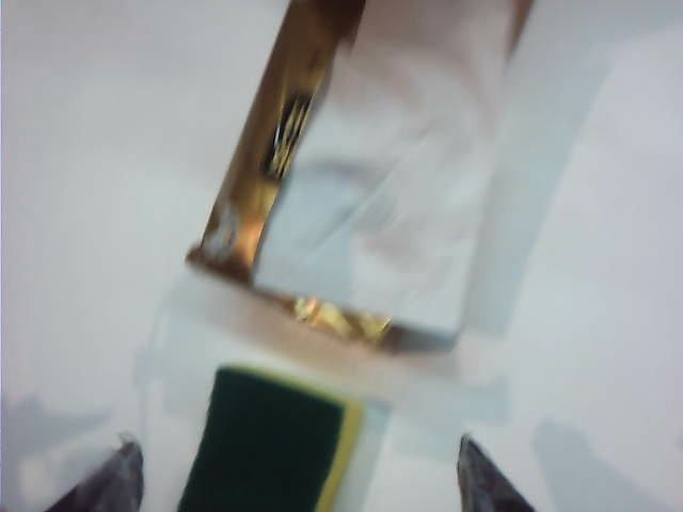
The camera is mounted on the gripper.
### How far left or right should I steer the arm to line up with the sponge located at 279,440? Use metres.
0.024 metres to the left.

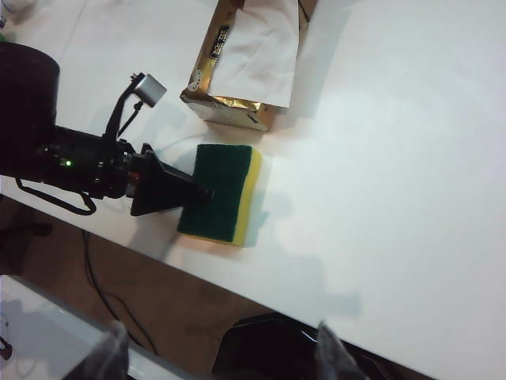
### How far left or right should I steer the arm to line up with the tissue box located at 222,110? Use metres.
0.036 metres to the left.

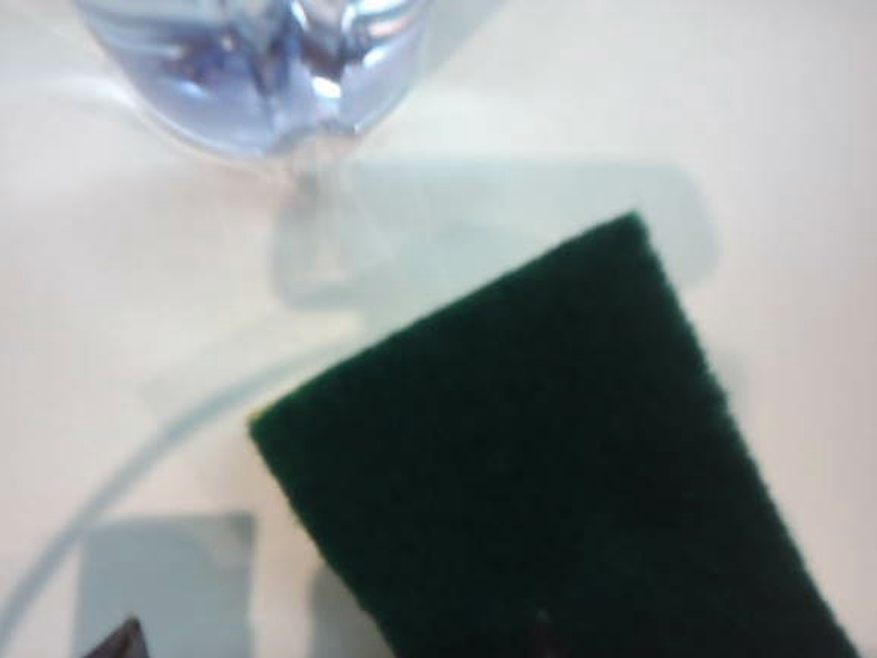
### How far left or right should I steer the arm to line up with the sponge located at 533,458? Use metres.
0.029 metres to the right.

